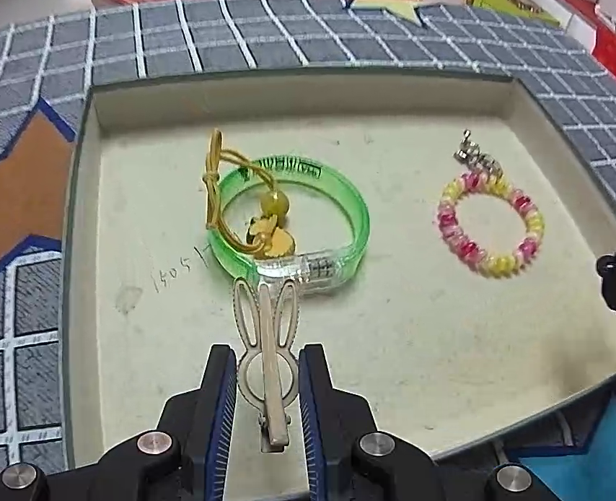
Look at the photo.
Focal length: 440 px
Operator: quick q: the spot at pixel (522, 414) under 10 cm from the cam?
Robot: No.
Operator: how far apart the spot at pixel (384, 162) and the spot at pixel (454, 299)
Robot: Straight line: 9.0 cm.
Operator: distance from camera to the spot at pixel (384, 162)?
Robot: It's about 24.9 cm away.
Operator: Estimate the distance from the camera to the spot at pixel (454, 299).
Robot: Close to 20.4 cm.
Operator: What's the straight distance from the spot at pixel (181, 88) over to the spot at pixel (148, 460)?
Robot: I get 20.7 cm.
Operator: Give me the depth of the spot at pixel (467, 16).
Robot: About 42.1 cm.
